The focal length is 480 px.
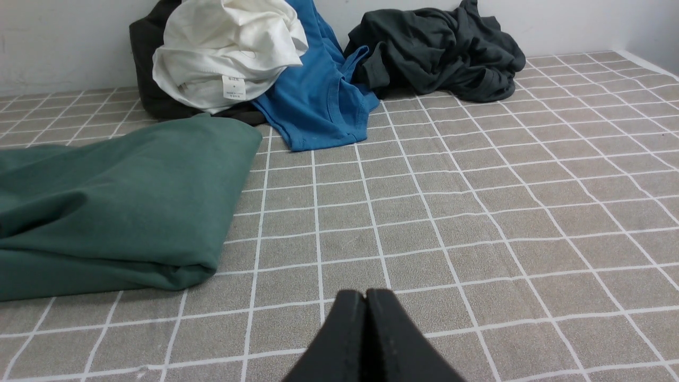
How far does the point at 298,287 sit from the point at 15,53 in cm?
64.1

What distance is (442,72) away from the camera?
0.629 m

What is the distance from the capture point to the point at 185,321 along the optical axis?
0.319m

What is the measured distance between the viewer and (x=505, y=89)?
1.995 ft

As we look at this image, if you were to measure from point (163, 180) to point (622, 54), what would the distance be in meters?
0.694

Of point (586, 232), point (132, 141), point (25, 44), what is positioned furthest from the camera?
point (25, 44)

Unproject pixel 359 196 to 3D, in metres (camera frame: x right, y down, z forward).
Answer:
(0.009, -0.003, 0.436)

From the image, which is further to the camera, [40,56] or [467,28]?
[40,56]

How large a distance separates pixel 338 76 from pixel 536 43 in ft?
1.168

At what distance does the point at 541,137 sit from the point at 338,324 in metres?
0.476

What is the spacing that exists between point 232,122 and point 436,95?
28.5 centimetres

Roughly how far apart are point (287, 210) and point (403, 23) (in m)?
0.316

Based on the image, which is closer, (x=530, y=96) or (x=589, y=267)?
(x=589, y=267)

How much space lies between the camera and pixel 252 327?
311 millimetres

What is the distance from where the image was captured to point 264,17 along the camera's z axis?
569mm

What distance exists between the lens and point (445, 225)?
0.393m

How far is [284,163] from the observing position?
0.499 meters

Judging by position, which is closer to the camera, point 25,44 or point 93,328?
point 93,328

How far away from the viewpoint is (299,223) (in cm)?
40.6

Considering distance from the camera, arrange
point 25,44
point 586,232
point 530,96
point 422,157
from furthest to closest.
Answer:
1. point 25,44
2. point 530,96
3. point 422,157
4. point 586,232

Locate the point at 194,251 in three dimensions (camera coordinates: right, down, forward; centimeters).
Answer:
(-10.8, 3.6, 33.7)

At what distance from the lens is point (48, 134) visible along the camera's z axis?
596mm

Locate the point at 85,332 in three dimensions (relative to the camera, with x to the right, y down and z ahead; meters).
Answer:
(-0.173, 0.087, 0.316)
